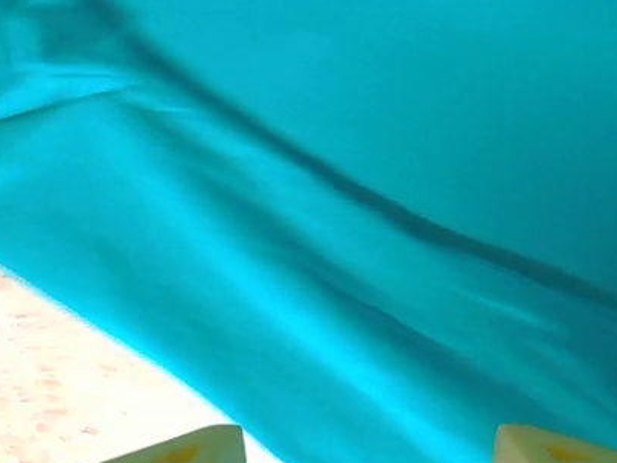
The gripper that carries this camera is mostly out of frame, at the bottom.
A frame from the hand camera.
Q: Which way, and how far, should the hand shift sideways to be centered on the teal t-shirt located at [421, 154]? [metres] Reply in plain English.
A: Something like 0.018 meters to the right.
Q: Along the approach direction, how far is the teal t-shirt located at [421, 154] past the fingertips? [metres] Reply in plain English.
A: That'd be 0.123 meters.
